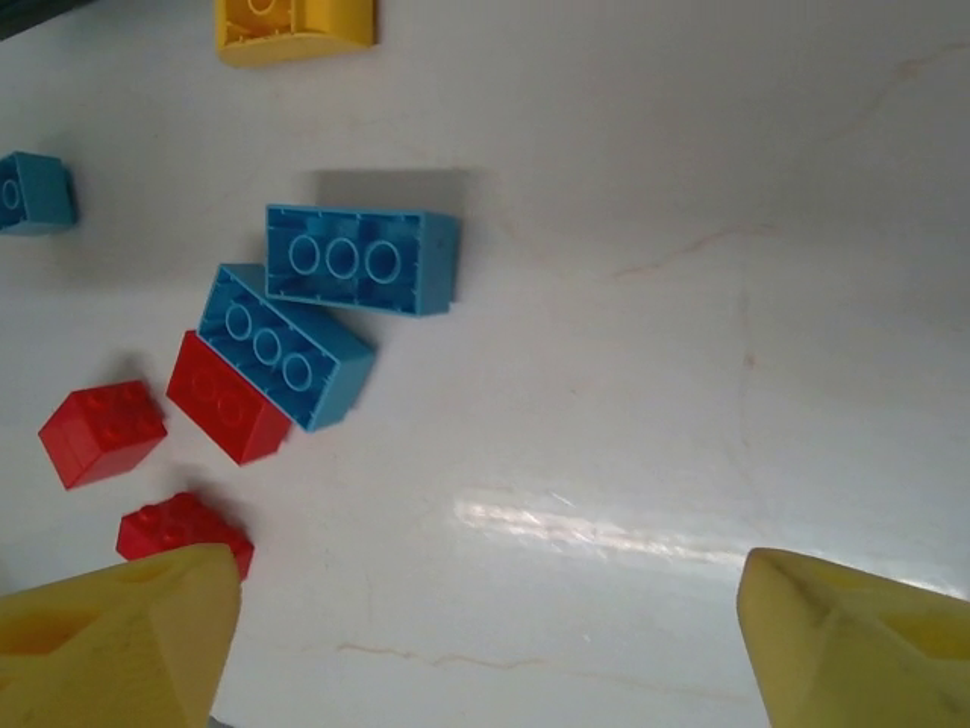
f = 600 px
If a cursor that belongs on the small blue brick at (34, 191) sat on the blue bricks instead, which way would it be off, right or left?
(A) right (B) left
A
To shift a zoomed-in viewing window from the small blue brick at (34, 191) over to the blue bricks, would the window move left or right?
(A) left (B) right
B
